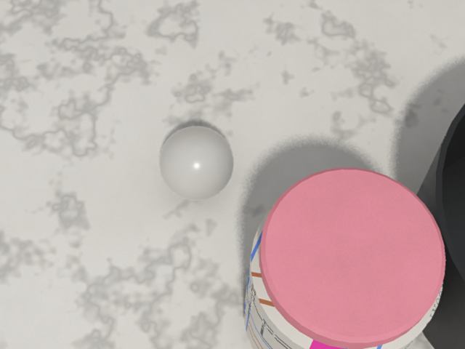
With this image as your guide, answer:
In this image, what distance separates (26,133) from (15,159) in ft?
0.060

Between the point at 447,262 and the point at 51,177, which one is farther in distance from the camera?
the point at 51,177

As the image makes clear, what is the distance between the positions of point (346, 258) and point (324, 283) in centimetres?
1.5

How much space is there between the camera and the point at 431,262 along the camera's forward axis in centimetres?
37.1

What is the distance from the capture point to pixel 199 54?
544 millimetres

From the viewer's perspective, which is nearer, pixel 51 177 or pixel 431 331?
pixel 431 331

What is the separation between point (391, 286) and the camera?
1.203ft

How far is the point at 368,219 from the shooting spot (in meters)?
0.379

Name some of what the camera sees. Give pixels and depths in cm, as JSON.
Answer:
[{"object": "ball", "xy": [196, 163], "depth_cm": 46.7}]

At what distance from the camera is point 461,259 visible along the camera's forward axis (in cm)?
48.6

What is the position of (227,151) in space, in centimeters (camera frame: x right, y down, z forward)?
(-0.3, -1.3, 47.8)

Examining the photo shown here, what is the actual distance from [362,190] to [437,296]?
0.059 m

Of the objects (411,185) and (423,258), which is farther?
(411,185)

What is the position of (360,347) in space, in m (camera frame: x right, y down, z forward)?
(0.055, 0.074, 0.365)

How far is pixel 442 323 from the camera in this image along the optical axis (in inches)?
17.15

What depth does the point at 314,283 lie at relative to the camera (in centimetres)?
36.6

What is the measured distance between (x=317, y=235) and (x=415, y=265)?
44 mm

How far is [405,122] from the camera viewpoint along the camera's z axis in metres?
0.527
